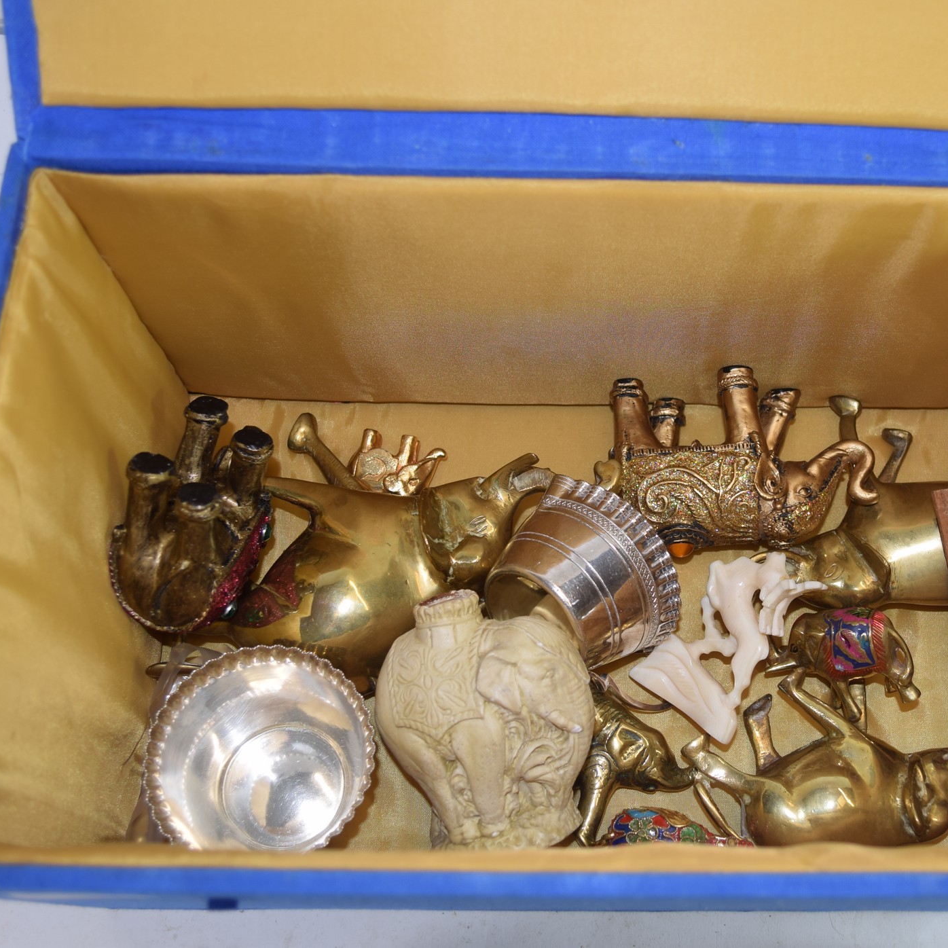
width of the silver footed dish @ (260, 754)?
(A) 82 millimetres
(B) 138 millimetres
(A)
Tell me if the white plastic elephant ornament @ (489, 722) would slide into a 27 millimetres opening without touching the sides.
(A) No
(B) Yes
(A)
